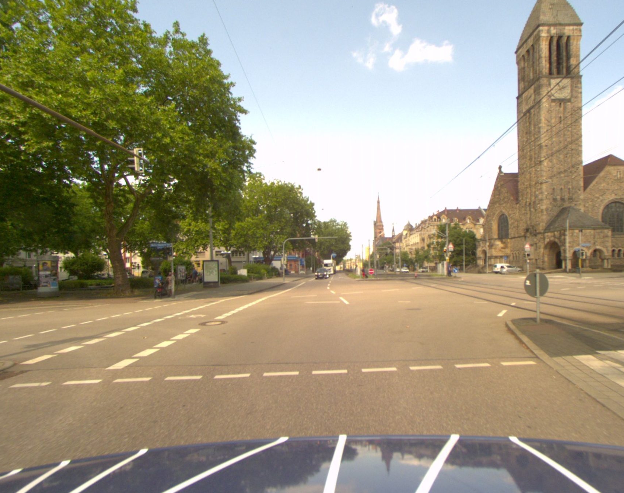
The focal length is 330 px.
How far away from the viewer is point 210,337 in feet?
27.2

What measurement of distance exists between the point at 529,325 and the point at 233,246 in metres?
70.5

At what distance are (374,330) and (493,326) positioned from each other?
303 cm

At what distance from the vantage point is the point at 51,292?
2335 cm

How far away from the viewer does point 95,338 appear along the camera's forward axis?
29.5 feet

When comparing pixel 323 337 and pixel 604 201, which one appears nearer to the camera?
pixel 323 337

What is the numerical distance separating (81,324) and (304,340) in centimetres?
838

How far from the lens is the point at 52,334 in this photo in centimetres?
983

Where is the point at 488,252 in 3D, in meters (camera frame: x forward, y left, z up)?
(60.40, -33.84, -1.24)

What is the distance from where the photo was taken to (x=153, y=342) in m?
8.10

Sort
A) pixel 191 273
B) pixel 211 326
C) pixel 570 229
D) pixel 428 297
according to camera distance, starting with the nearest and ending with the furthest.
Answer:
pixel 211 326, pixel 428 297, pixel 191 273, pixel 570 229

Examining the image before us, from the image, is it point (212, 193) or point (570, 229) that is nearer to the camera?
point (212, 193)

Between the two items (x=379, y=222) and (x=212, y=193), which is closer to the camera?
(x=212, y=193)

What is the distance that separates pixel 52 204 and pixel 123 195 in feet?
16.4

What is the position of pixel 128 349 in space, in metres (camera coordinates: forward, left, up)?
(7.55, 3.97, -2.27)

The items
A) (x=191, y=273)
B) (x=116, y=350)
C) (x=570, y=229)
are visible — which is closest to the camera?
(x=116, y=350)

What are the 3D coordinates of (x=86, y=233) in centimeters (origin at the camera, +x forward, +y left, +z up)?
(2896, 1803, 90)

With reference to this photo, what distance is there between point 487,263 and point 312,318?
2455 inches

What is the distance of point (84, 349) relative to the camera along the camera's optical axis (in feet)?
25.9

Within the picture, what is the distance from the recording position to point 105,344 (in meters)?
8.30

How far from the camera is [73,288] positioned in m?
30.3

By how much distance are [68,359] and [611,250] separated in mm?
63054

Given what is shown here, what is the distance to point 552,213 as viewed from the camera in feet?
170
